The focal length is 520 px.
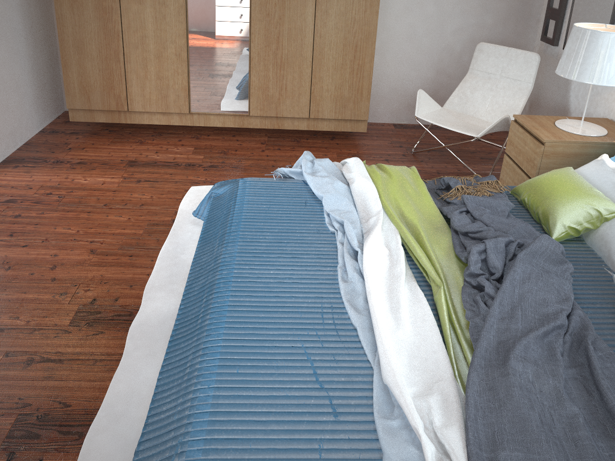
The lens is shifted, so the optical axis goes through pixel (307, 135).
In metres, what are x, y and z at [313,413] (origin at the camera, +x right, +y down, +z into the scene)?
(0.02, 0.74, 1.40)

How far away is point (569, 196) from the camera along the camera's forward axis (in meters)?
2.32

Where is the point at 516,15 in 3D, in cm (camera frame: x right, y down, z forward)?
(169, -97, 424)

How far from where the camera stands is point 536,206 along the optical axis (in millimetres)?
2411

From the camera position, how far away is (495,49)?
3.88 m

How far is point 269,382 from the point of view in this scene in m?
1.49

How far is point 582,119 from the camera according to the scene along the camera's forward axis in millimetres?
3057

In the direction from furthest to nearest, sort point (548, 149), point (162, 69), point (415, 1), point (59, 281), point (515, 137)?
point (415, 1)
point (162, 69)
point (515, 137)
point (548, 149)
point (59, 281)

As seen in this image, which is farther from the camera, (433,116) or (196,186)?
(433,116)

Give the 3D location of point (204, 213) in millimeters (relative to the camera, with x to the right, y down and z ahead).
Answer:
(-538, 410, 2736)

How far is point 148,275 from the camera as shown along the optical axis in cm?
240

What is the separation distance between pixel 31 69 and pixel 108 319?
2392 mm

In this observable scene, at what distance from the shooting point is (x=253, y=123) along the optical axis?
3.91 m

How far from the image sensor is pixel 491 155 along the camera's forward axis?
3.97 meters

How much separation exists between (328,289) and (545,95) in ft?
9.85

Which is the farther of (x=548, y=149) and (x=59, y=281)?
(x=548, y=149)

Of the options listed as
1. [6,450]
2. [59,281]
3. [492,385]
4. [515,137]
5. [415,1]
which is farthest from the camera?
[415,1]

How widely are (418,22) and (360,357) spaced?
3173mm

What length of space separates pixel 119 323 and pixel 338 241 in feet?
3.08

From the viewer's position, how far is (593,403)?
1345 mm

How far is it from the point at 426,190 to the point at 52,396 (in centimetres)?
172

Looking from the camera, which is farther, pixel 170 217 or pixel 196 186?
pixel 196 186

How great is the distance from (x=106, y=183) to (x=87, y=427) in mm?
1768
